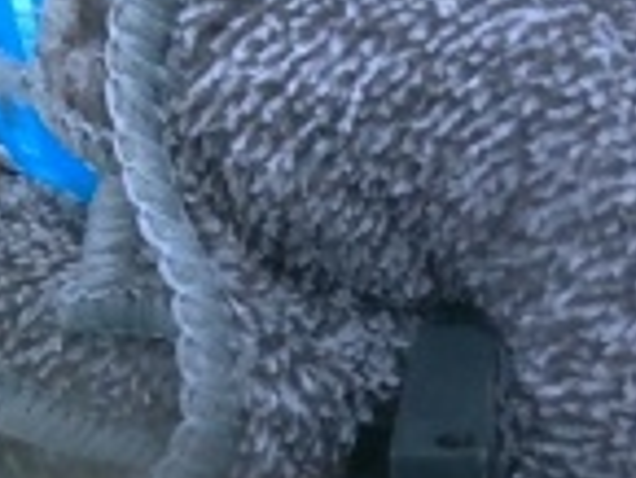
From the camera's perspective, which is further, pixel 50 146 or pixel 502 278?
pixel 50 146

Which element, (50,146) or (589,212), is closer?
(589,212)

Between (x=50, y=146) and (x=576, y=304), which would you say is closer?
(x=576, y=304)

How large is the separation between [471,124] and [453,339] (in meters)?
0.018

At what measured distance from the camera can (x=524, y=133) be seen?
78mm

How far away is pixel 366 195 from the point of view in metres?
0.082

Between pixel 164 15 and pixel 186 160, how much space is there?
12mm

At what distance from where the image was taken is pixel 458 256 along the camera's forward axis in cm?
8.1

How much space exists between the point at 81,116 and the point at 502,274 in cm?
4.3

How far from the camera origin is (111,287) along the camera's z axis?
9.0 cm

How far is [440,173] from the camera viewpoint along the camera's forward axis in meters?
0.080

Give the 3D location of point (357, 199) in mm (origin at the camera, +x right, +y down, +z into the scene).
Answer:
(4, -3, 82)

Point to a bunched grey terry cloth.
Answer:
(532, 76)

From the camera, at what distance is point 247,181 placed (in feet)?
0.273

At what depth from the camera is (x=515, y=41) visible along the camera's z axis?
0.080 m

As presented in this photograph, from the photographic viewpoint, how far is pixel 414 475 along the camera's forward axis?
0.220 feet

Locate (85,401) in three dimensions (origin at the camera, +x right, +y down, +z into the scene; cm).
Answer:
(-2.1, 1.5, 9.3)
